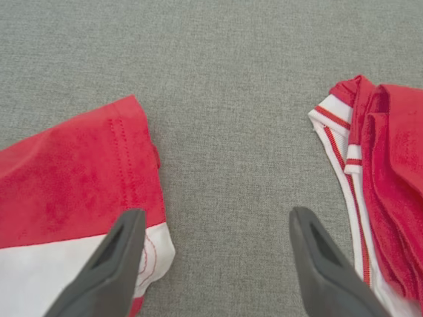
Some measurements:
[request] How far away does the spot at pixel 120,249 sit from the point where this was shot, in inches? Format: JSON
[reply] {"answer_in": 3.4}
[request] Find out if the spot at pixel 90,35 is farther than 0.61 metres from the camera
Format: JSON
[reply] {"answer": false}
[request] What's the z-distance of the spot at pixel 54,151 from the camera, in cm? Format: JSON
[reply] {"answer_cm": 16.3}
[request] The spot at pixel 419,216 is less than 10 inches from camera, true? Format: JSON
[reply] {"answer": true}
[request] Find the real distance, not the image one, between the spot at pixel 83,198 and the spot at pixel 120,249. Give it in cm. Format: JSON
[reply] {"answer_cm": 8.2}
